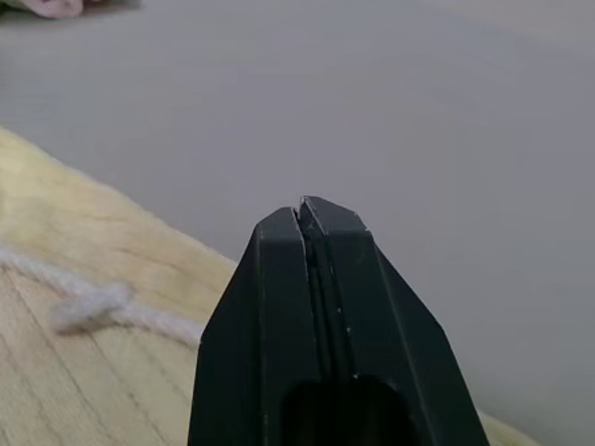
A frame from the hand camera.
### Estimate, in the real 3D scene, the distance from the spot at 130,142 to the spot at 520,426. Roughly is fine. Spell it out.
Twenty-two centimetres

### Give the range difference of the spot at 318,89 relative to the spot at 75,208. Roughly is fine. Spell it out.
Eleven centimetres

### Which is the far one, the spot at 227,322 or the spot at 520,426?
The spot at 520,426

